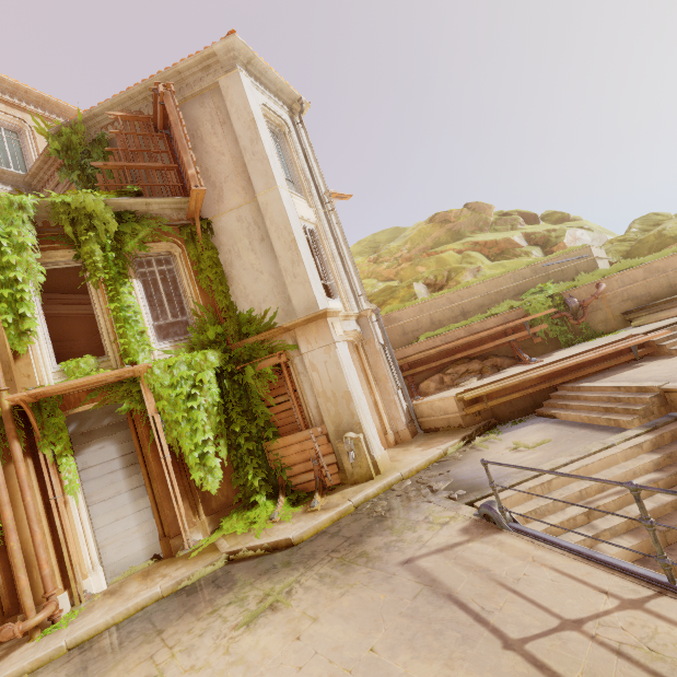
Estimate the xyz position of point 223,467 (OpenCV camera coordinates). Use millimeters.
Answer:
(-3143, 3534, 9527)

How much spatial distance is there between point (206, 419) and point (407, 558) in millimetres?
5930

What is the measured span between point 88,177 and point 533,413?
612 inches

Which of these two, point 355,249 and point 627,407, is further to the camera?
point 355,249

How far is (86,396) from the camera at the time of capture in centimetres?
816

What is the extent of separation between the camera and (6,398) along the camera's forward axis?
6448 mm

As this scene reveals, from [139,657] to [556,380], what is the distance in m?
11.0

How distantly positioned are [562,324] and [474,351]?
10.9ft

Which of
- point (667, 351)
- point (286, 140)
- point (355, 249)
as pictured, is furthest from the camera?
point (355, 249)

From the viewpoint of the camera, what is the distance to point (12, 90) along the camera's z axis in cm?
1292

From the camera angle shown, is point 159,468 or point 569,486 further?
point 159,468

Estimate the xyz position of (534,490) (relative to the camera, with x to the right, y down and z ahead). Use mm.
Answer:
(3510, 2730, 6292)

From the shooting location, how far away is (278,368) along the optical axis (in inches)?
382

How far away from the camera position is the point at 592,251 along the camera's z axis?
14967 millimetres

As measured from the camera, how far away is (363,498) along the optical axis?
7.88m

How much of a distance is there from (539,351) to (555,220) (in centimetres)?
1889

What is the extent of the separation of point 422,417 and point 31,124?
18311 millimetres

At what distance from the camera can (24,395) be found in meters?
6.66

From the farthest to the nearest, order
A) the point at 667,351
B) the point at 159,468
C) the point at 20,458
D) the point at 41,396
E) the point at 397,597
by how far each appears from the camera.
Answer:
the point at 667,351 > the point at 159,468 > the point at 41,396 > the point at 20,458 > the point at 397,597

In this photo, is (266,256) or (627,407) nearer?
(627,407)

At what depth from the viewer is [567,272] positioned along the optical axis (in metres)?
14.9

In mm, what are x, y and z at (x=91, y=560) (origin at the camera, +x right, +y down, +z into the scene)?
(-5445, 4893, 7638)

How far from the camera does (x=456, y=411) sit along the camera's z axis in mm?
10721
